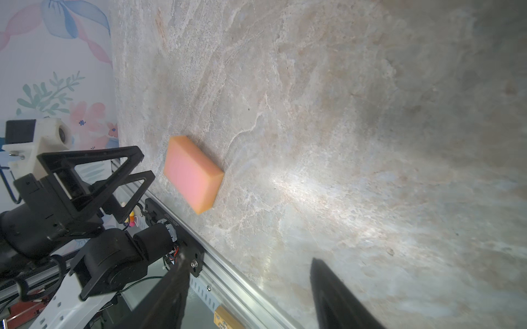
- approx. length of the orange sponge at (191, 172): 10.8 centimetres.
